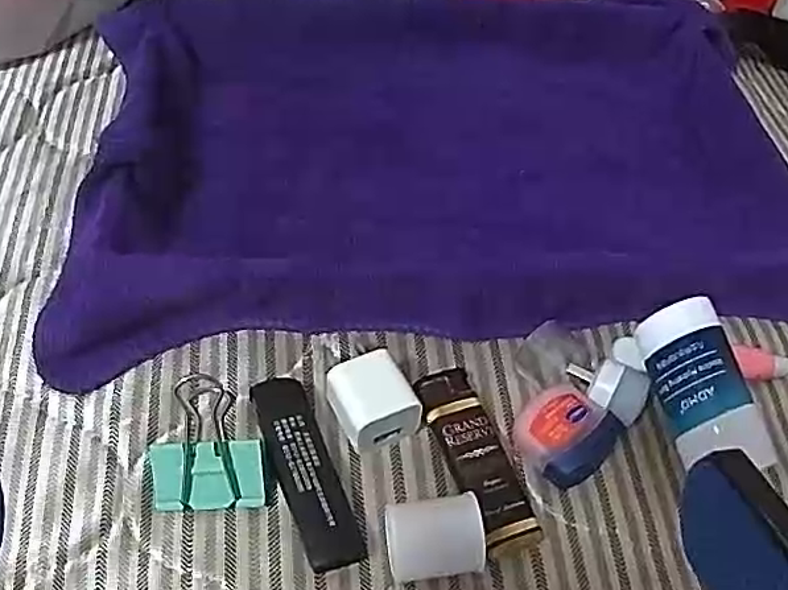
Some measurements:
0.07 meters wide hole, the white charger at pixel column 375, row 405 pass or not
True or false? Answer: True.
Which one is less deep in the scene, the purple towel at pixel column 302, row 161 or the white charger at pixel column 375, row 405? Tell me briefly. Answer: The white charger is closest.
Can you estimate how far the bottle at pixel column 713, row 412 is from the purple towel at pixel column 302, row 161 in m? A rough figure will do. Tell me briefly. Answer: Approximately 0.23 meters.
